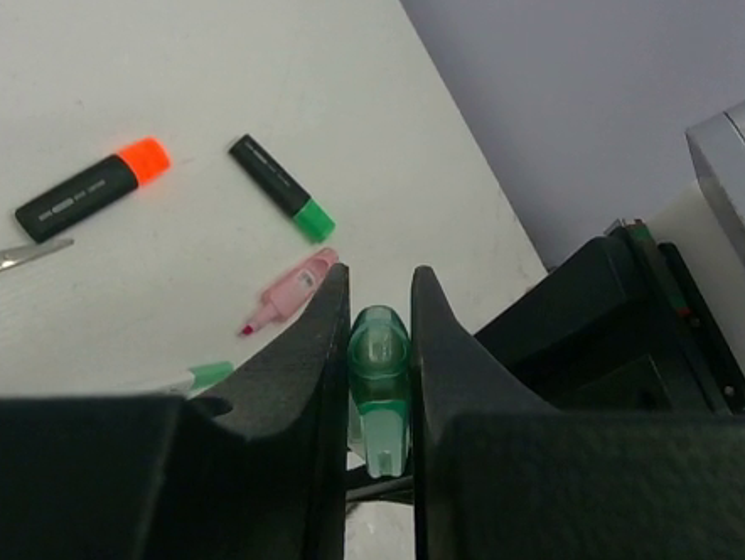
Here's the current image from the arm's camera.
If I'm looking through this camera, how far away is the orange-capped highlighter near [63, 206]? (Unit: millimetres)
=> 390 mm
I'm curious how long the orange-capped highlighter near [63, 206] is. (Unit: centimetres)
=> 11 cm
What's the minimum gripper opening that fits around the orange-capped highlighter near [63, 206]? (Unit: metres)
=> 0.03 m
